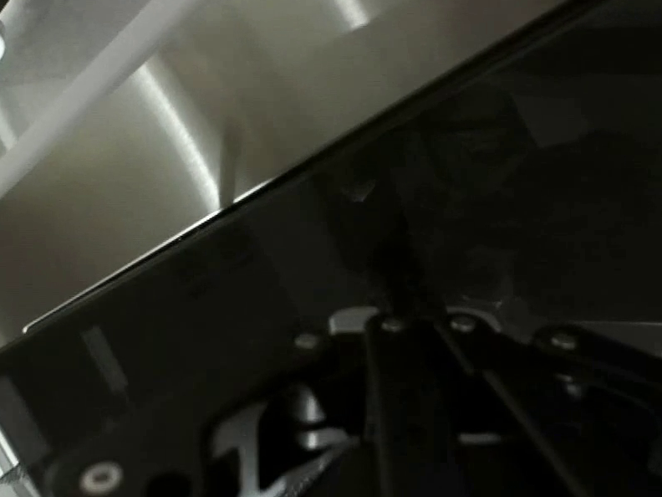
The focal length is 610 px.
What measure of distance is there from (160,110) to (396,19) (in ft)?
0.383

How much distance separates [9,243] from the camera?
0.360m

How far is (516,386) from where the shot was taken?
0.335 feet

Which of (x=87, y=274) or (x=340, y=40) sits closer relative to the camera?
(x=340, y=40)

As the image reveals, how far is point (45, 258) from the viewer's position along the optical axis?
1.144 ft

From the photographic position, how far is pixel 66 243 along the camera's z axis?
1.097ft

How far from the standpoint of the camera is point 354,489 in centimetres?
8.7

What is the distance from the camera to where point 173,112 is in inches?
10.50

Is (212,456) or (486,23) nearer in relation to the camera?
(212,456)

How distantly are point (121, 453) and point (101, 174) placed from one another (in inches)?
9.43

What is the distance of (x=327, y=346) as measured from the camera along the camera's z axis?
0.401 feet

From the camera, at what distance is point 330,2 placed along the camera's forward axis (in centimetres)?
21.8

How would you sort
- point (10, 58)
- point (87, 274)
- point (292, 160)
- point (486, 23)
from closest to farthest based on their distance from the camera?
point (486, 23), point (292, 160), point (87, 274), point (10, 58)

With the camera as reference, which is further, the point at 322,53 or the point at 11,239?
the point at 11,239

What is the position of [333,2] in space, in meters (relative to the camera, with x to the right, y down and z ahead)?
(0.001, -0.088, 0.217)

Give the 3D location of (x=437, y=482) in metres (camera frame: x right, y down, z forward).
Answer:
(0.013, 0.029, 0.078)

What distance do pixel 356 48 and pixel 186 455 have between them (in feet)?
0.550

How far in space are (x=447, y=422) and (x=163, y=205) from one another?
224 mm

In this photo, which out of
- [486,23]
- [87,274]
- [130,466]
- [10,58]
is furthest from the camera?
[10,58]

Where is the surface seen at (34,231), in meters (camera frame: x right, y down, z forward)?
(-0.173, -0.010, 0.344)

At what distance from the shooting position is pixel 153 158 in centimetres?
28.2

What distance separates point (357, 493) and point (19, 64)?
1.364m

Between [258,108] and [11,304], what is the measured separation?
0.242 meters
